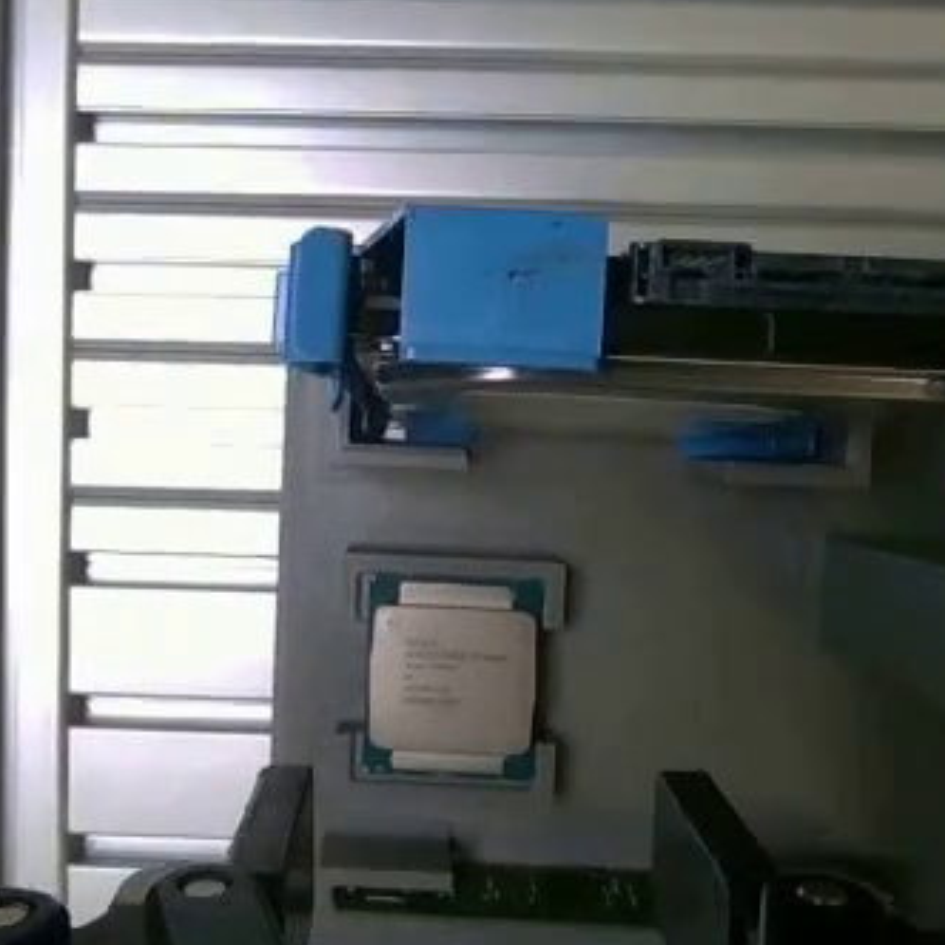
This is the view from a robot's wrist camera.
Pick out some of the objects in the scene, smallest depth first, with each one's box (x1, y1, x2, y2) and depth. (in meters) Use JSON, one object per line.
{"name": "gray plastic block", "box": [689, 413, 874, 492], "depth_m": 0.259}
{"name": "gray plastic block", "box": [330, 407, 470, 472], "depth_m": 0.261}
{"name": "green circuit board", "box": [333, 862, 652, 928], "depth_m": 0.289}
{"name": "gray plastic block", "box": [319, 823, 455, 894], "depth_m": 0.289}
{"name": "gray plastic block", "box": [344, 549, 566, 632], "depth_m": 0.290}
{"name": "gray plastic block", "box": [330, 723, 558, 808], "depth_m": 0.294}

